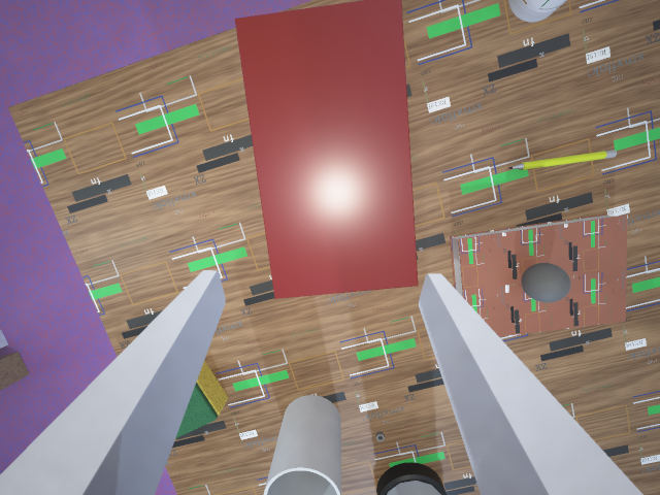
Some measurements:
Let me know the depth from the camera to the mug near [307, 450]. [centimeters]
28.2 cm
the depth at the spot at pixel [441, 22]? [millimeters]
288 mm
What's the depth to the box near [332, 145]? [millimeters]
222 mm
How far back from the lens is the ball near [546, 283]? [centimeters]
26.7 cm
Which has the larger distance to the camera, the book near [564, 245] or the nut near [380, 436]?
The nut
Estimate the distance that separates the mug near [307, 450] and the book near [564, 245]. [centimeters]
33.9 cm
